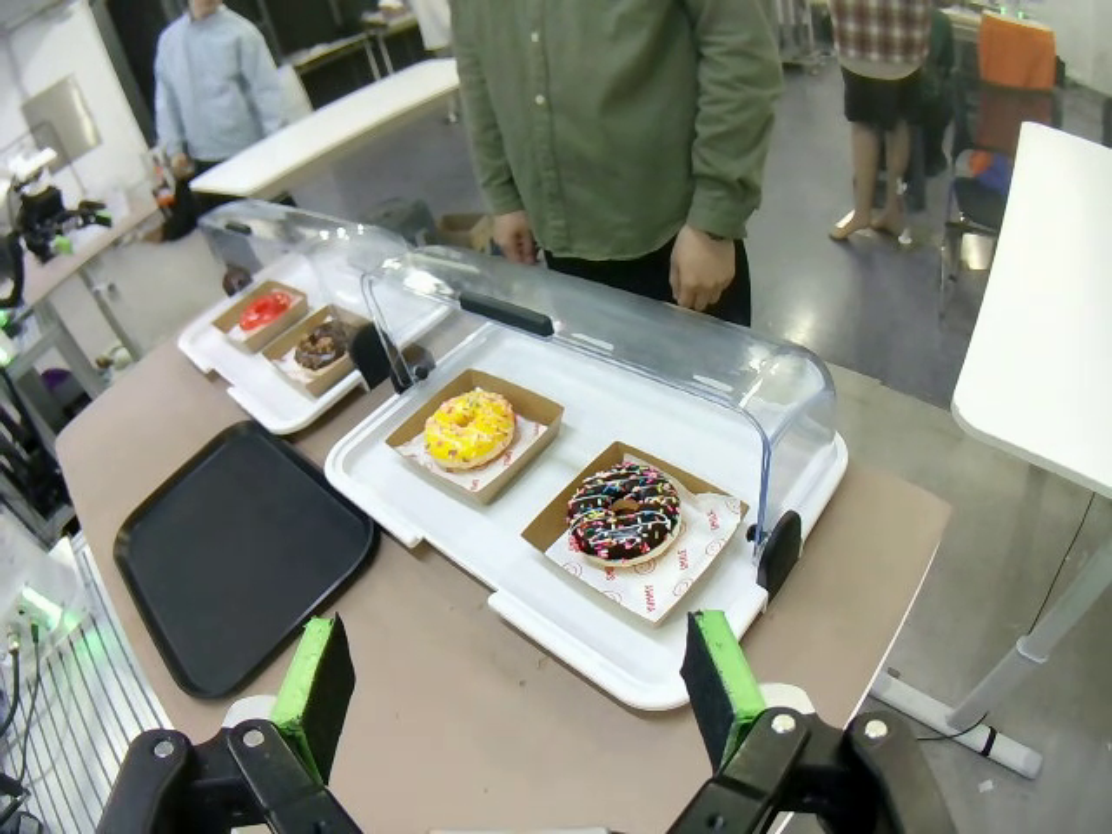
Query: Going by the photo, to move the dark sprinkled donut at (622, 513) to where the black tray at (245, 542) is, would you go right or left?
Result: left
Query: In the camera view, which way is the yellow donut at (469, 430) from the black tray at (245, 542): left or right?
Result: right
Query: Is the dark sprinkled donut at (622, 513) thinner than 40 mm across?
Result: no
Query: Does the width of the yellow donut at (469, 430) exceed 38 mm?
Result: yes
